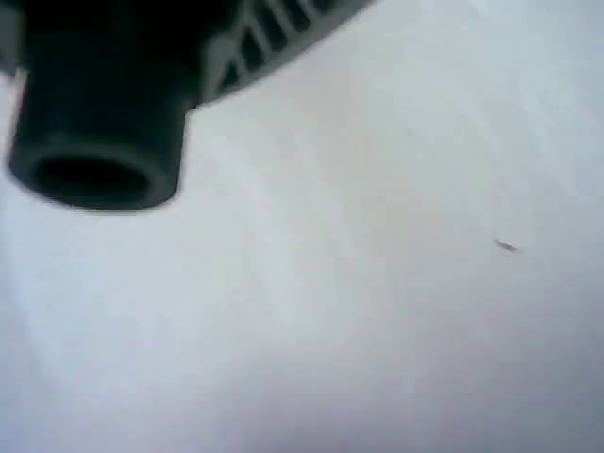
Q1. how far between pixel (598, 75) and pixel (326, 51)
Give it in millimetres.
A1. 116 mm.

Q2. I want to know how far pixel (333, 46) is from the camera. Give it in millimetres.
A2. 186 mm.

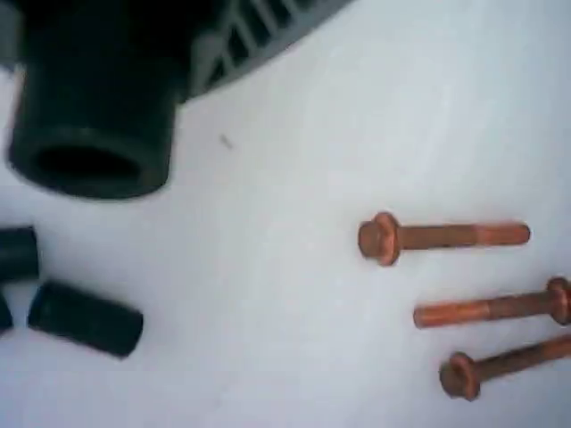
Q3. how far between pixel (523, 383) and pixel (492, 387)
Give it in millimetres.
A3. 17 mm.

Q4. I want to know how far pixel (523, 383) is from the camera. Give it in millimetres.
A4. 225 mm.

